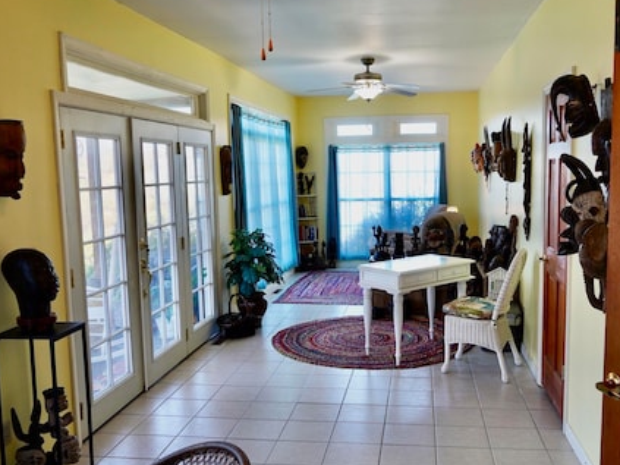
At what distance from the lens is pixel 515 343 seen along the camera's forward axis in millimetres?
4674

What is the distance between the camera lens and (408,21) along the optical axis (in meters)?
4.30

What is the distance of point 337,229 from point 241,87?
3394 millimetres

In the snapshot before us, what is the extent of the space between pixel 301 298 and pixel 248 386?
2838 mm

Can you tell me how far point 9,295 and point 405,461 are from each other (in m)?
2.14

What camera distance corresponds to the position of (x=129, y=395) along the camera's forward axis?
4.00 m

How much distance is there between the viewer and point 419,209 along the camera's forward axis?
28.8 feet

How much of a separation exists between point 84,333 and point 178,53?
2541mm

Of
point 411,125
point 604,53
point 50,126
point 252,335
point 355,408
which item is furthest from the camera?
point 411,125

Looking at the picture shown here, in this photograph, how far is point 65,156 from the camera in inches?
129

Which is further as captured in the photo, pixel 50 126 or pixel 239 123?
pixel 239 123

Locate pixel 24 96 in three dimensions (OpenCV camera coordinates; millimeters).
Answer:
(-1405, -671, 2969)

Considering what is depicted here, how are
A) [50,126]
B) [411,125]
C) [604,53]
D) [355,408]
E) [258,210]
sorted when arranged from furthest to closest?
[411,125] → [258,210] → [355,408] → [50,126] → [604,53]

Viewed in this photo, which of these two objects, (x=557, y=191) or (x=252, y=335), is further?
(x=252, y=335)

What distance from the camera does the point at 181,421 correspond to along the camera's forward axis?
3673 millimetres

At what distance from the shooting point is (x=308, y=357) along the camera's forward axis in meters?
4.85

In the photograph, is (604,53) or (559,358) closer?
(604,53)

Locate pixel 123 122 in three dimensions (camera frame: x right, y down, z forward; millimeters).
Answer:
(-1222, -722, 3931)

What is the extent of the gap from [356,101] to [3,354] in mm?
6786

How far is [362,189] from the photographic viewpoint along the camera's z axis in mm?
8924

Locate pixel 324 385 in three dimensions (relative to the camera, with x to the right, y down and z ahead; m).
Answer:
(0.11, 1.11, 4.24)

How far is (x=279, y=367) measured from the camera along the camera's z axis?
465 cm

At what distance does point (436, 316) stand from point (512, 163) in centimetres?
176
